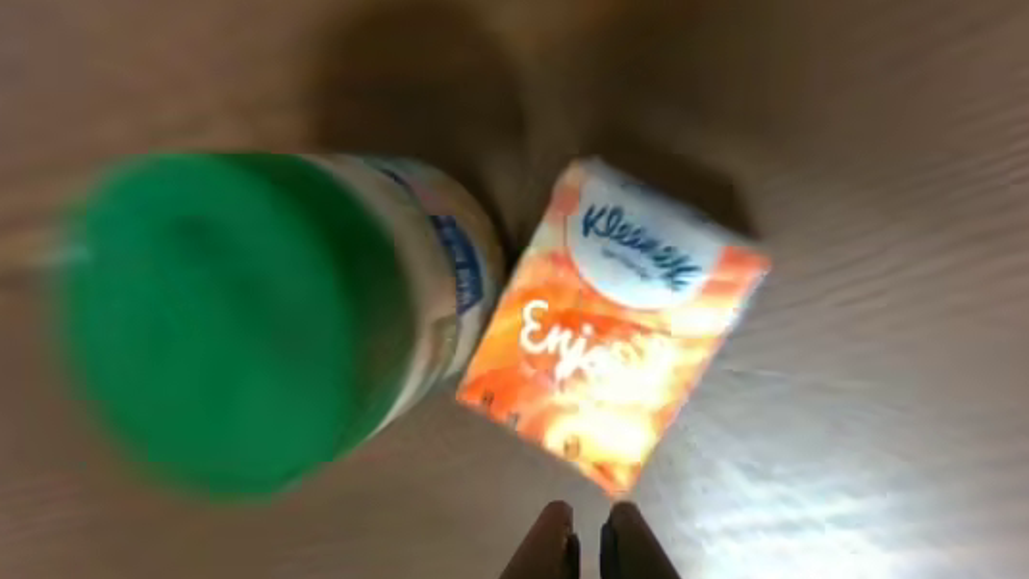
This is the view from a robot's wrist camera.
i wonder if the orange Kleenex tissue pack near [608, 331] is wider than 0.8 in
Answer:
Yes
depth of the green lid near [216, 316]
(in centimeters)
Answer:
10.7 cm
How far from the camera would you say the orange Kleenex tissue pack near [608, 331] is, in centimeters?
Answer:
14.7 cm
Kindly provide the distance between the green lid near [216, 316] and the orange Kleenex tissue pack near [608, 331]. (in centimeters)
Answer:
8.0 cm
